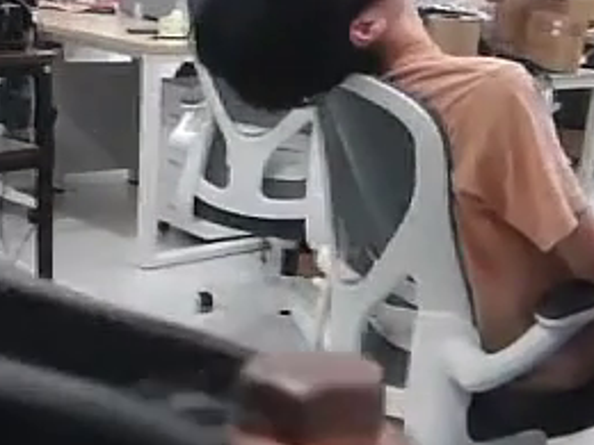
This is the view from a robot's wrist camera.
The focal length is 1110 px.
* **the sleeve seen at column 519, row 172 len (cm):** 22.7
* **the sleeve seen at column 519, row 172 distance from the reddish-brown metal bolt seen at column 309, row 434 (cm):** 144.0
* **the sleeve seen at column 519, row 172 width (cm):** 13.2
* **the reddish-brown metal bolt seen at column 309, row 434 distance from lens (cm):** 10.9
